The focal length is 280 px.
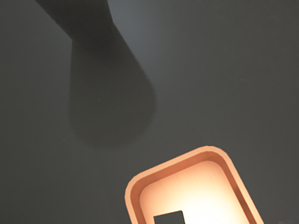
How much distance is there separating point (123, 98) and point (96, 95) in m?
0.029

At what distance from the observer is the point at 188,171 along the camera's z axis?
0.239 m

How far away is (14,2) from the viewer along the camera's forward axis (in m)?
0.362

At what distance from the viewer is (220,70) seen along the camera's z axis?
10.78 inches

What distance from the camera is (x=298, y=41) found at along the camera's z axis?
271 mm

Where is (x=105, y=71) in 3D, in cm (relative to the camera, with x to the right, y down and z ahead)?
(-4.7, -4.3, 29.7)

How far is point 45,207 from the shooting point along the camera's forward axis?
253 mm

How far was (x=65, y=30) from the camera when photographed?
0.285 meters

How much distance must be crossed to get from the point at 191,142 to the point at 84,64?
0.478ft

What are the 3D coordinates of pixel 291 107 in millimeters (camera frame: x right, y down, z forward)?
(129, -4, 247)

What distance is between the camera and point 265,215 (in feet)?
0.714

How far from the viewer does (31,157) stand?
27.4 cm

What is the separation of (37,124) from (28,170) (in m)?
0.046

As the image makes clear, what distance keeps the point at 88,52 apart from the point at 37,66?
6.0 centimetres

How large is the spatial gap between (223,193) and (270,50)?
14.9cm

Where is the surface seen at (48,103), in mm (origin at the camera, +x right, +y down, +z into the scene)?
(-105, -9, 295)

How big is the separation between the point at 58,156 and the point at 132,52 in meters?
0.130

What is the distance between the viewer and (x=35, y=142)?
0.280 meters
